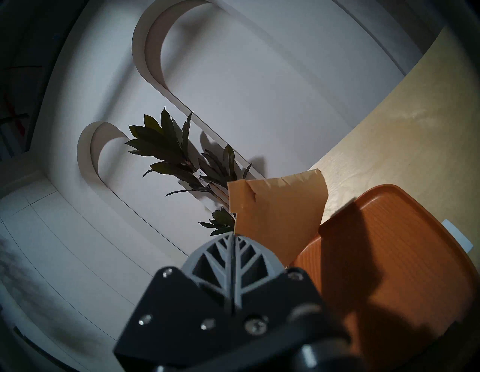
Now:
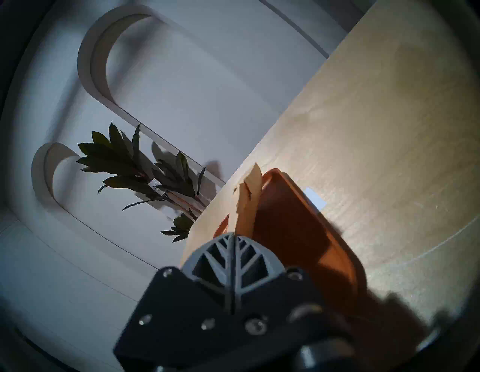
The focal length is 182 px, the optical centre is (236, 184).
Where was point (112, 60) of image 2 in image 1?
[167, 45]
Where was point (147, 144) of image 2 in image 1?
[196, 134]
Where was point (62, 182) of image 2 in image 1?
[108, 161]
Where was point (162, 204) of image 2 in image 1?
[203, 195]
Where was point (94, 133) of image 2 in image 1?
[146, 116]
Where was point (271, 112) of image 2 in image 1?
[329, 111]
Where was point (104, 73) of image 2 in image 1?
[159, 57]
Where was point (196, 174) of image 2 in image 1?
[242, 169]
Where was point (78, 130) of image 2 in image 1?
[129, 112]
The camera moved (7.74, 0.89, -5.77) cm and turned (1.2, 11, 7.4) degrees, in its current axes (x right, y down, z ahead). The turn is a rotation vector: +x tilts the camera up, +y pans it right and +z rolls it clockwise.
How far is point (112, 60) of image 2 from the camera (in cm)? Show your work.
Match in image 1: (167, 45)
Lens distortion: too large to triangulate
Estimated depth ~ 128.1 cm
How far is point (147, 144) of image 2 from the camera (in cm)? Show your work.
Match in image 1: (196, 134)
Lens distortion: small
Without the rotation = (196, 134) rotated by (-1.2, -11, -7.4) degrees = (151, 143)
Shift in x = 151 - 147 = 4 px, too small to triangulate
Estimated depth ~ 134.0 cm
